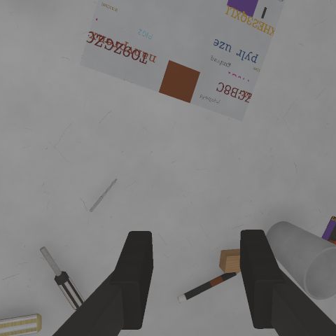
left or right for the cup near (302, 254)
My answer: right.
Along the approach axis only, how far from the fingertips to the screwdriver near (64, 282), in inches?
The screwdriver near (64, 282): 9.9 in.
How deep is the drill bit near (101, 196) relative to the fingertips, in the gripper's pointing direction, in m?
About 0.279 m along the axis.
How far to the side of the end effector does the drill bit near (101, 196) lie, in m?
Looks like 0.109 m left.
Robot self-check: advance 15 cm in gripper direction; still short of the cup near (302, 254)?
yep
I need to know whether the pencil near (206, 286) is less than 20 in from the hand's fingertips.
yep
